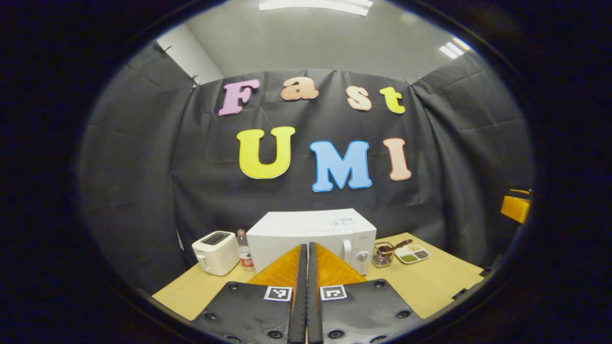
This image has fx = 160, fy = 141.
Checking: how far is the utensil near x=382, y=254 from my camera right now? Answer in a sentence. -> The photo places the utensil near x=382, y=254 at a depth of 49.5 centimeters.
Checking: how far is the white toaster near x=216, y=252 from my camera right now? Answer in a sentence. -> The photo places the white toaster near x=216, y=252 at a depth of 46.1 centimeters.
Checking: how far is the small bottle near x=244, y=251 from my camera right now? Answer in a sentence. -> The photo places the small bottle near x=244, y=251 at a depth of 53.4 centimeters.
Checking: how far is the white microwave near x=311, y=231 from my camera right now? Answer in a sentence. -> The photo places the white microwave near x=311, y=231 at a depth of 45.2 centimeters.
